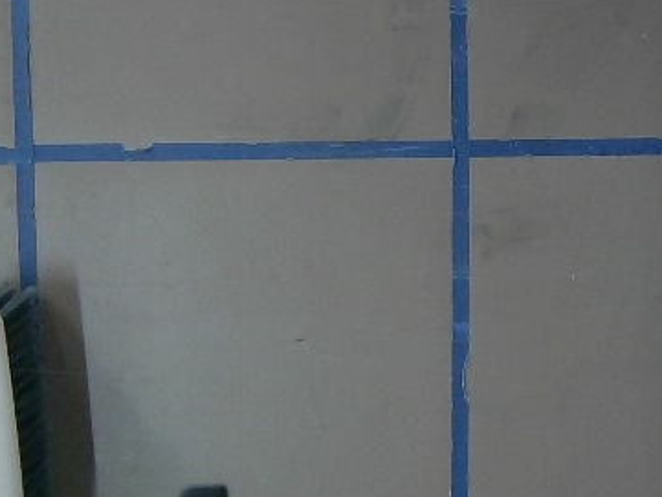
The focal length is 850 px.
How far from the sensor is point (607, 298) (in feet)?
1.578

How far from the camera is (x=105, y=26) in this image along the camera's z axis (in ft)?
1.571

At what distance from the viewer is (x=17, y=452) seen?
466 millimetres

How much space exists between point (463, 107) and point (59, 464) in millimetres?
308

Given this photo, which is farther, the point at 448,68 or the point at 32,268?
the point at 32,268

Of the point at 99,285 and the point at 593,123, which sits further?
the point at 99,285

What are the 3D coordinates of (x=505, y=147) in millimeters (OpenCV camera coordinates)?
(99, -57, 473)

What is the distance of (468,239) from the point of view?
482 millimetres

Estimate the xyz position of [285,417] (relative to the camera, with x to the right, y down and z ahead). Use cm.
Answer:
(-2.6, 9.7, 50.3)

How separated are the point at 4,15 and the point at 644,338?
405mm

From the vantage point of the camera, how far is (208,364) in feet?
1.646

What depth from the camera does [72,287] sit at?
19.71 inches

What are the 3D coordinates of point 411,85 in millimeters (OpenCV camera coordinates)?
(45, -92, 472)

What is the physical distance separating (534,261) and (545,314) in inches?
1.25

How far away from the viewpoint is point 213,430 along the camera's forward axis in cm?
50.7

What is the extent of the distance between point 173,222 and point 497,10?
219 millimetres

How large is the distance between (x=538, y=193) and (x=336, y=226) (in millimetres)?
117

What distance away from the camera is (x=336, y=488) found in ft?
1.664

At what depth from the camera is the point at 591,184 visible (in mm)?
473

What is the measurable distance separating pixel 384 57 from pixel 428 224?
3.86 inches
